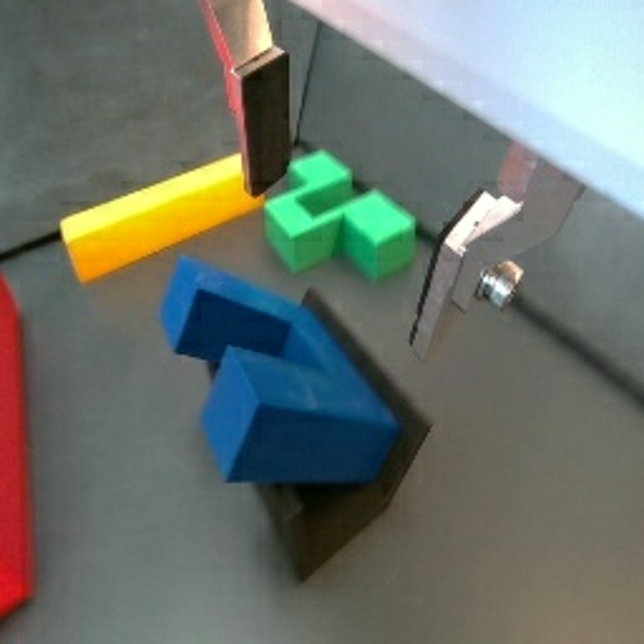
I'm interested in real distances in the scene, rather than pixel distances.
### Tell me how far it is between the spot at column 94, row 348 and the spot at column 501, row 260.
318 millimetres.

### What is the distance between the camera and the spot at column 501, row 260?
95 millimetres.

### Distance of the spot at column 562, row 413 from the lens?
254 millimetres.

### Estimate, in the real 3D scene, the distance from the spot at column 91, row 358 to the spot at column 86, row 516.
114 millimetres.

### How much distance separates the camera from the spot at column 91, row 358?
312 millimetres.

